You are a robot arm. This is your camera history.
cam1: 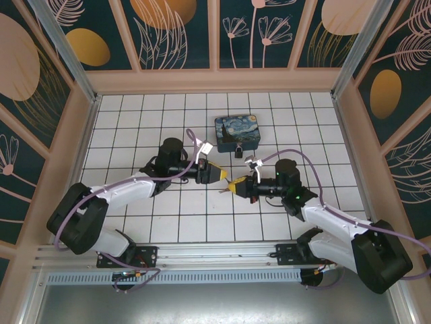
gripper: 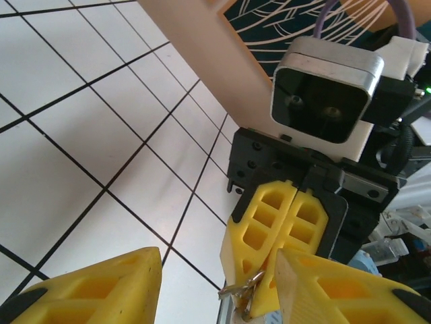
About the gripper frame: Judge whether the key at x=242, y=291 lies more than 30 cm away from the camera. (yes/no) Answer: no
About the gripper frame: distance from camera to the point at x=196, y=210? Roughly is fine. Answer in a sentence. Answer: From where the picture was taken, the point at x=196, y=210 is about 38 cm away.
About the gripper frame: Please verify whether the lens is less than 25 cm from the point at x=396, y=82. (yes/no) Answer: yes
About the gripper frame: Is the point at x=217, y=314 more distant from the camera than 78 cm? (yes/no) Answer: no
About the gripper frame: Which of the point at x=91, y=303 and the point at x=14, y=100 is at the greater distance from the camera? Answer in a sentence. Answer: Out of the point at x=91, y=303 and the point at x=14, y=100, the one further from the camera is the point at x=14, y=100.
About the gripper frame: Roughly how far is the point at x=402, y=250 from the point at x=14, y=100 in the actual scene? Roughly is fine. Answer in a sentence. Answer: Going straight from the point at x=402, y=250 to the point at x=14, y=100 covers 82 cm.
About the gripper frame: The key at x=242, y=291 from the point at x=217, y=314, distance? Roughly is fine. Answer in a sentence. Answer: Between the key at x=242, y=291 and the point at x=217, y=314, the distance is 24 cm.
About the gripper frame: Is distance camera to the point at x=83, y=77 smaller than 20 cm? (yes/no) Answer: no
